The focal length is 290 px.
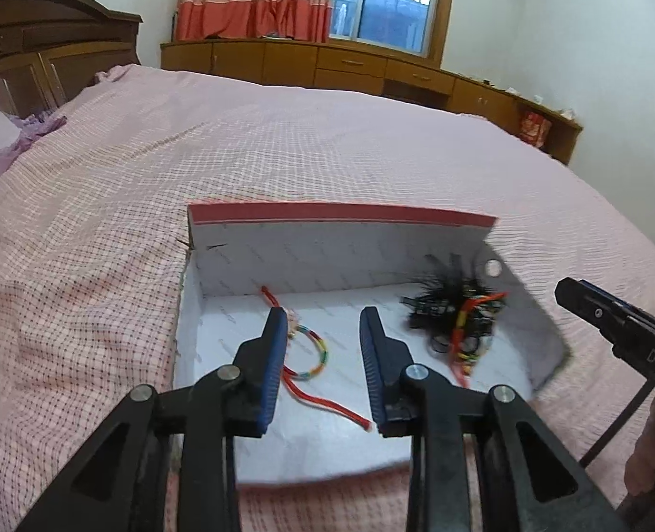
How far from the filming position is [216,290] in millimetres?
227

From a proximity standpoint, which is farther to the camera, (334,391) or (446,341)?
(446,341)

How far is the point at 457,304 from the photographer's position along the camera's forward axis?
0.22 m

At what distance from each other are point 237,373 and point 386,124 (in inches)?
30.32

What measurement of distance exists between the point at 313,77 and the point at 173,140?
5.443ft

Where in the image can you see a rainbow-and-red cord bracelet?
[311,358]

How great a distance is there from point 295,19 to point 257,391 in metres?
2.27

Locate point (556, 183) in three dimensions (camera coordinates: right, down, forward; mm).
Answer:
(686, -230, 651)

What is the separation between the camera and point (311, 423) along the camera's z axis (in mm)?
162

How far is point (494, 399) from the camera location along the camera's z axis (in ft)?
0.21

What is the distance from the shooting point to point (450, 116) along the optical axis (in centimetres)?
102.5

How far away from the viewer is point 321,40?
5.506 ft

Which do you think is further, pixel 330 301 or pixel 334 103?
pixel 334 103

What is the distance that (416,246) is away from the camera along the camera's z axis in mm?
245

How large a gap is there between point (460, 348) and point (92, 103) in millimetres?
838

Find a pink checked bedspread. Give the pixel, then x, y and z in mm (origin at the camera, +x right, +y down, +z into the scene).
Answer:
[325,142], at (-3, -238, 528)

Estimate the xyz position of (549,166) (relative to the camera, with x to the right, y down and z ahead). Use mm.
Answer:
(844, -358, 824)

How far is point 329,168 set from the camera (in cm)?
43.5
